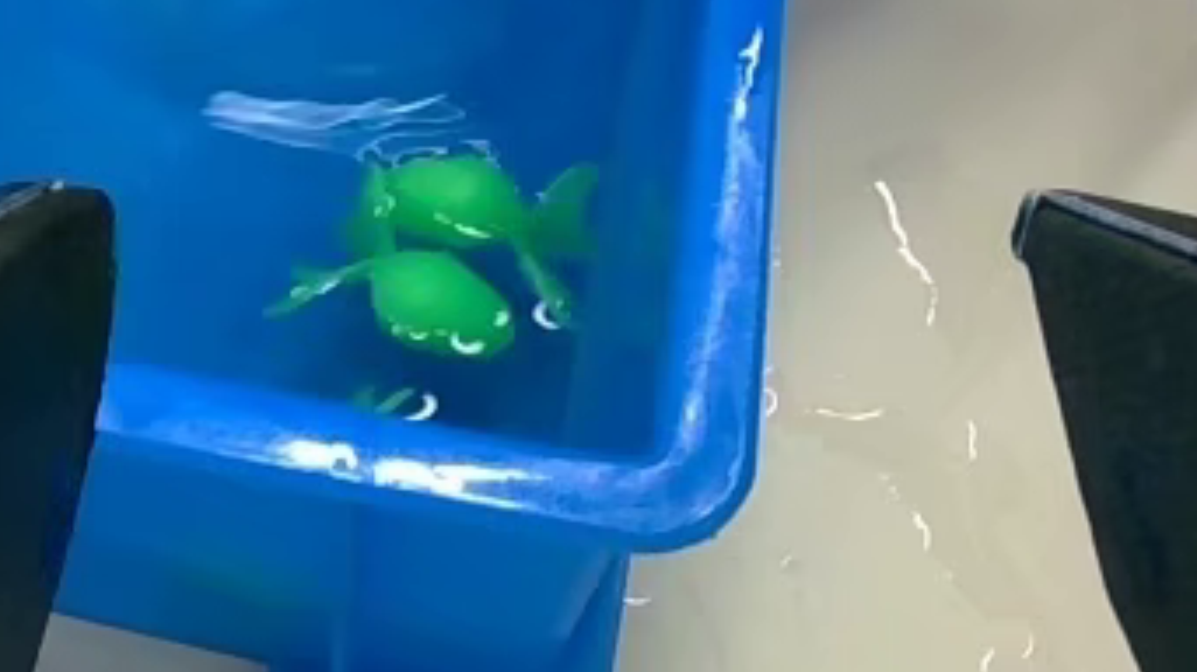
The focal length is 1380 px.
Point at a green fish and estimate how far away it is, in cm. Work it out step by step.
Position in the image: (435, 201)
Edges: (368, 171), (586, 249)
Size in pixels = √((586 − 368)² + (249 − 171)²) = 232 px
Actual size ≈ 3.5 cm
Depth = focal length × actual size ÷ size in pixels = 1380 × 3.5 ÷ 232 = 20.8 cm
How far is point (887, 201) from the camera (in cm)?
24.3
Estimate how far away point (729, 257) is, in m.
0.134
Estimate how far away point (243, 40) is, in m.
0.233
